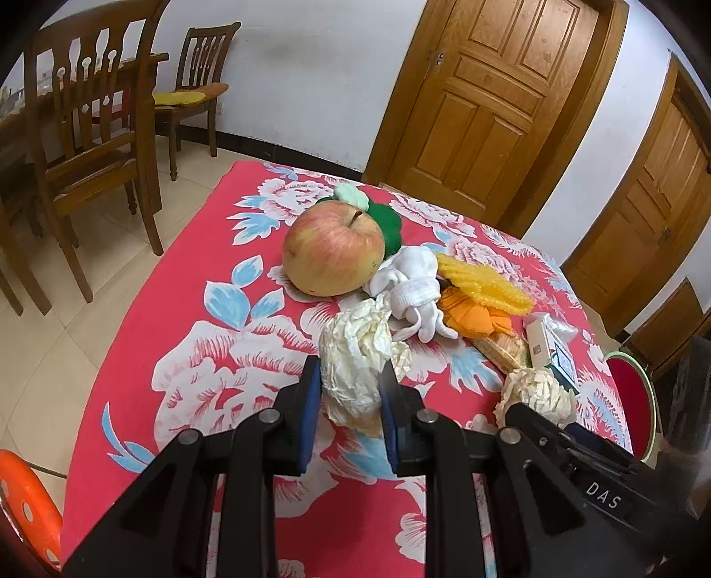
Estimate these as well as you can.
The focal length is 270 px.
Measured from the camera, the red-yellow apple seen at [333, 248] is 167 mm away.
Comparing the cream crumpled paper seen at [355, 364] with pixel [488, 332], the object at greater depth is pixel [488, 332].
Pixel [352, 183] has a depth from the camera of 364 mm.
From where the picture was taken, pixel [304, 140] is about 1397 mm away.
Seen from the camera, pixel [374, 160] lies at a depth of 1372 mm.
